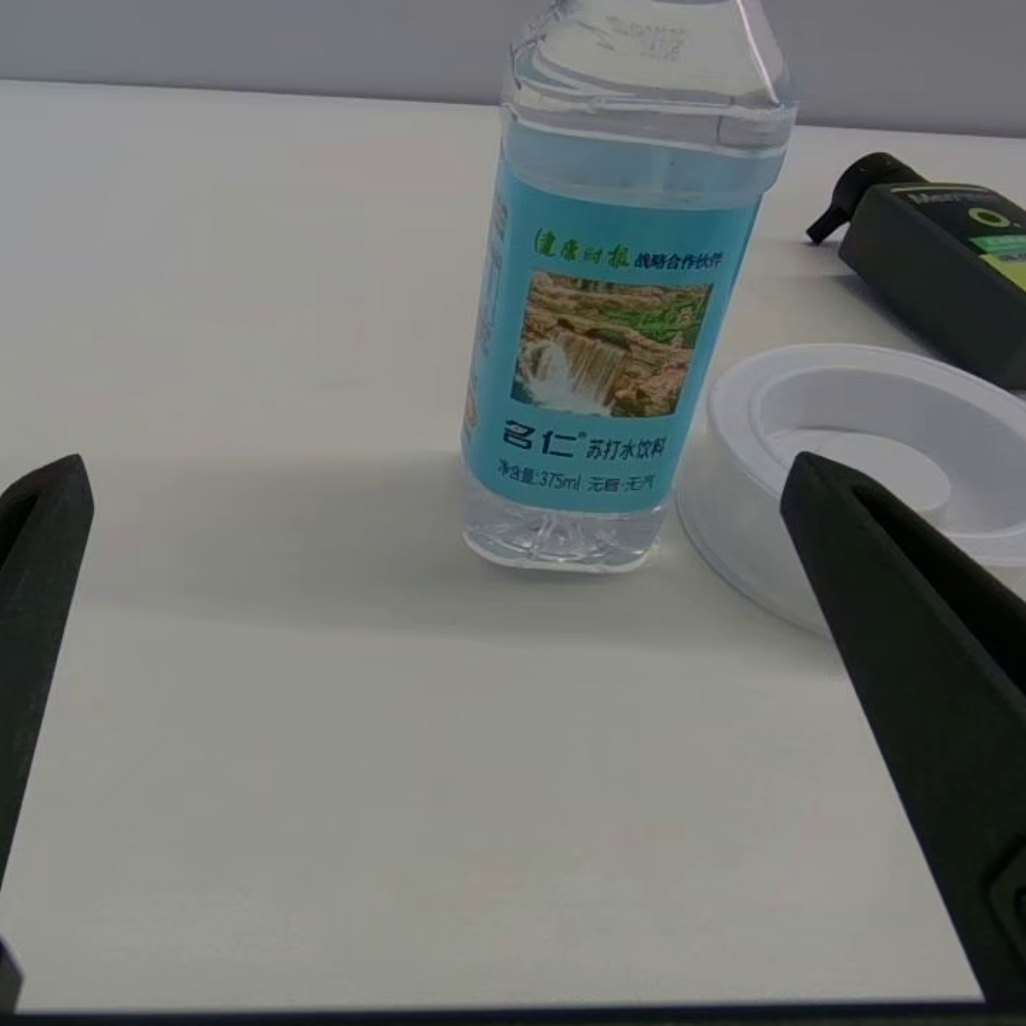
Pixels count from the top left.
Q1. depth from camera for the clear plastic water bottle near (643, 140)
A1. 18.4 centimetres

